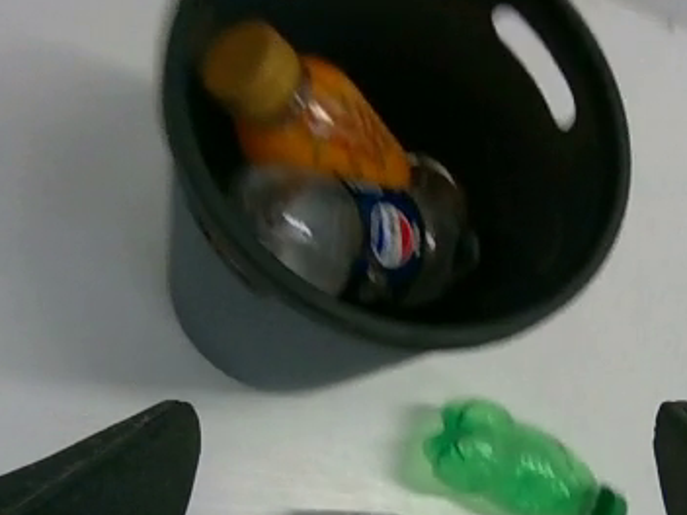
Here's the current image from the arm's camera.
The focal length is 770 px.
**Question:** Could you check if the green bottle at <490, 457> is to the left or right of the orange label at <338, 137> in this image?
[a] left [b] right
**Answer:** b

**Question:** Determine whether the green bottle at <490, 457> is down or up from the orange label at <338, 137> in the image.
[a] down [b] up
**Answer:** a

